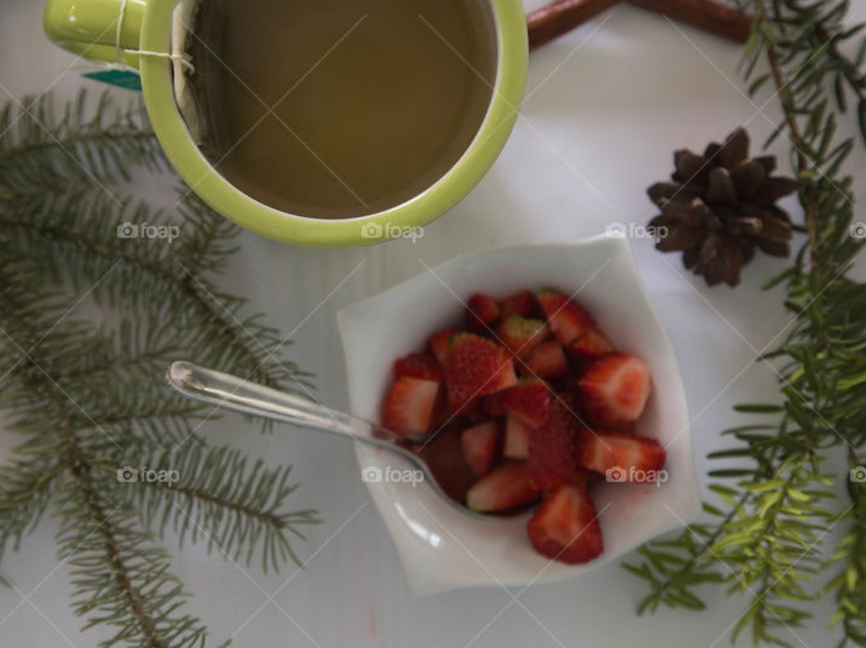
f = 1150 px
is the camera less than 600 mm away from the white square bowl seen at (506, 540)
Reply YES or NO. YES.
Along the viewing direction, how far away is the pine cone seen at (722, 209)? 397 mm.
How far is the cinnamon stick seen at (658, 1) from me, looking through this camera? 407 mm.
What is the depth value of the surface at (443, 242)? 414 mm.
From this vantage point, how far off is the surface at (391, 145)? 326 mm.
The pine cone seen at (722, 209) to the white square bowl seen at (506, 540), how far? 135 mm.
